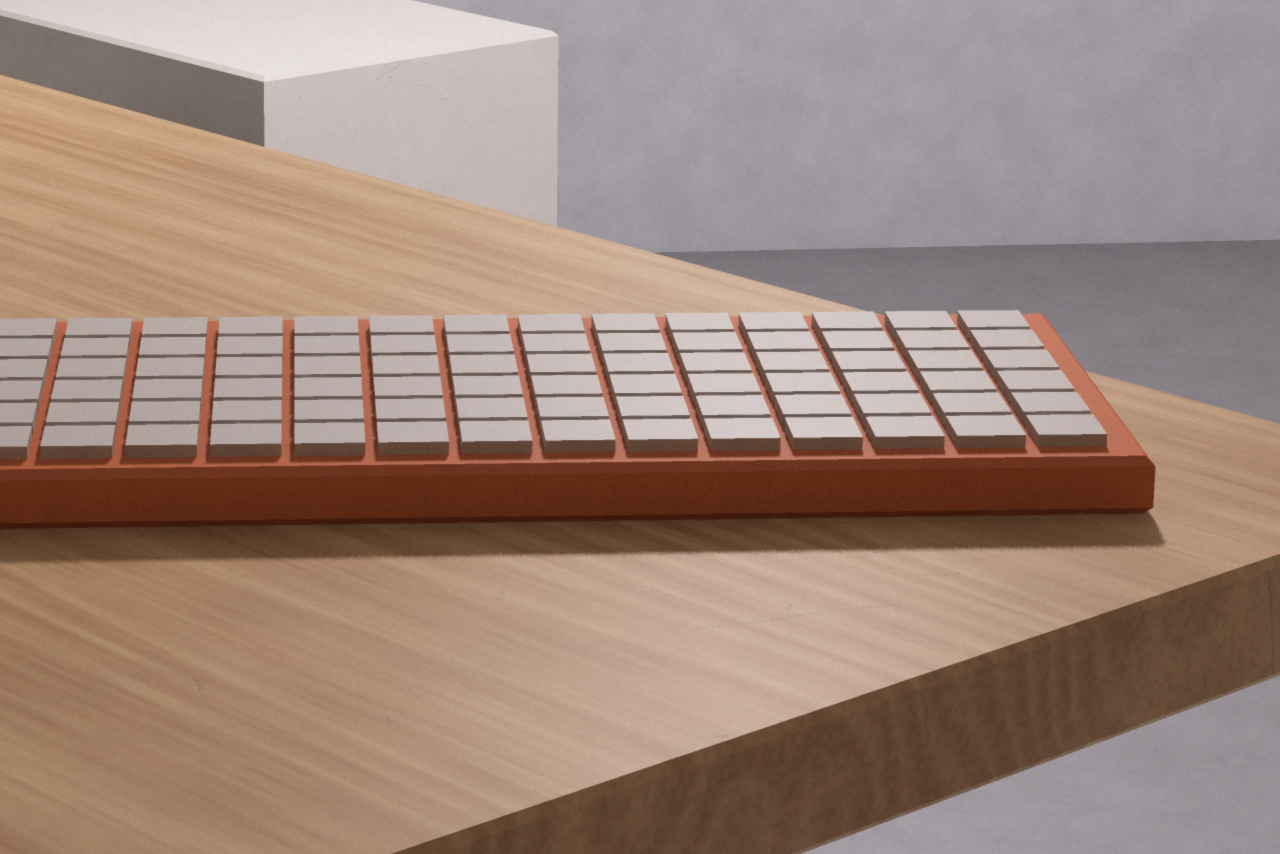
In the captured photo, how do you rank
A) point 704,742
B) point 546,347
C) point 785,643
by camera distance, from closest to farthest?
point 704,742 → point 785,643 → point 546,347

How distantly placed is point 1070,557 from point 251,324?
231 mm

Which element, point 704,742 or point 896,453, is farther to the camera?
point 896,453

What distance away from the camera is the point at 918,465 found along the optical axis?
0.851 m

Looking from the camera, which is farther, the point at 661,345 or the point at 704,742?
the point at 661,345

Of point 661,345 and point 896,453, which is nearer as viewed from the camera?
point 896,453

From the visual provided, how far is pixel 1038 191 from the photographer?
14.237 feet

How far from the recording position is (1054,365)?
3.011 ft

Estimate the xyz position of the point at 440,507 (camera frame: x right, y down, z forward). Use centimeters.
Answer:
(-4.5, 1.8, 84.3)

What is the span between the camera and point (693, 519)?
851 millimetres

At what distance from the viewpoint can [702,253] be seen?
4.293 meters

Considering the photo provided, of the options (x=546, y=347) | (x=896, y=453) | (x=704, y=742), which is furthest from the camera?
(x=546, y=347)

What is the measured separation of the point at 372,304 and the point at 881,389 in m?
0.190

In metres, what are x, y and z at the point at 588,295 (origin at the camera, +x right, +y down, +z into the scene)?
(-0.014, -0.037, 1.043)

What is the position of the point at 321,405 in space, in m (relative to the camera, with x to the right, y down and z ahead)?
(-0.075, -0.005, 0.875)

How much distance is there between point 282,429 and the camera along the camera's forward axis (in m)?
0.866

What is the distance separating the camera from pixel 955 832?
2.669 metres

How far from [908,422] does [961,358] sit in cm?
5.9

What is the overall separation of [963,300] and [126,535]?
331.0cm

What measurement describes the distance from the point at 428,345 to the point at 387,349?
0.035 feet

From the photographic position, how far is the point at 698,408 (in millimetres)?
881

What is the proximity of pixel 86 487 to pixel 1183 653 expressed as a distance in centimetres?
24.6

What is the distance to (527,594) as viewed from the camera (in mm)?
800
